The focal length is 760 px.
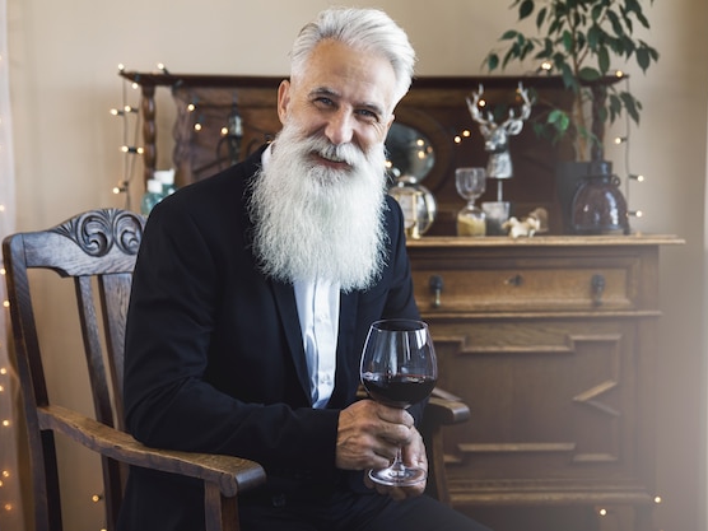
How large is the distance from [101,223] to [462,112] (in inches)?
61.0

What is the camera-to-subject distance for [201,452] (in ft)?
4.51

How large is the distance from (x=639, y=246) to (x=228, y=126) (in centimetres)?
151

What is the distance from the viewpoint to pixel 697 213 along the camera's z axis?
2996 mm

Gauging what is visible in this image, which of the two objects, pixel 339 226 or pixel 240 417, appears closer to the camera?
pixel 240 417

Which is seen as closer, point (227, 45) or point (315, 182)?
point (315, 182)

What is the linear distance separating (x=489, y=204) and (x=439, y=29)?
0.76 m

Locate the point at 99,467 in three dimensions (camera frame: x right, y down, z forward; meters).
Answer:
(-1.03, 0.82, 3.11)

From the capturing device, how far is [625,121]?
2963 mm

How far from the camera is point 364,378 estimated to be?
127cm

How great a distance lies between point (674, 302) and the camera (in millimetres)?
3012

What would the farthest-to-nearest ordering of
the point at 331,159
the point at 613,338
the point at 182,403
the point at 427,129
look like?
the point at 427,129 → the point at 613,338 → the point at 331,159 → the point at 182,403

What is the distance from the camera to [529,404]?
2.47 metres

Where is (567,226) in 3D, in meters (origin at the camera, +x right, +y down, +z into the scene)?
(0.77, -0.14, 2.73)

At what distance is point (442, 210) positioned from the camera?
293cm

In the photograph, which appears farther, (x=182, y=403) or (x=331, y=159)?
(x=331, y=159)

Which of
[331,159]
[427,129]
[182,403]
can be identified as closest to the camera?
[182,403]

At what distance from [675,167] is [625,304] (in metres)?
0.85

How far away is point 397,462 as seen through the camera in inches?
55.2

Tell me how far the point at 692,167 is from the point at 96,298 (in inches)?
97.3

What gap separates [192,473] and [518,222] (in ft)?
5.44

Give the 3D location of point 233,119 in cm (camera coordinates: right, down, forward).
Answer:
(-44, -54, 280)

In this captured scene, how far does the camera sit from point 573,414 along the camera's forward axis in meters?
2.47
